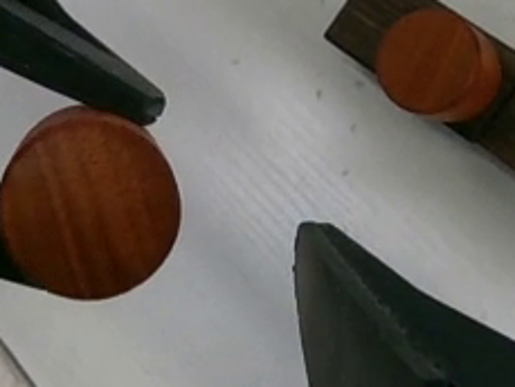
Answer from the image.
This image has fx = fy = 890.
Based on the image, is the red-orange cylinder less than 0.012 metres across?
No.

which way must the red-orange cylinder travel sideways to end up centred in the photo?
Right.

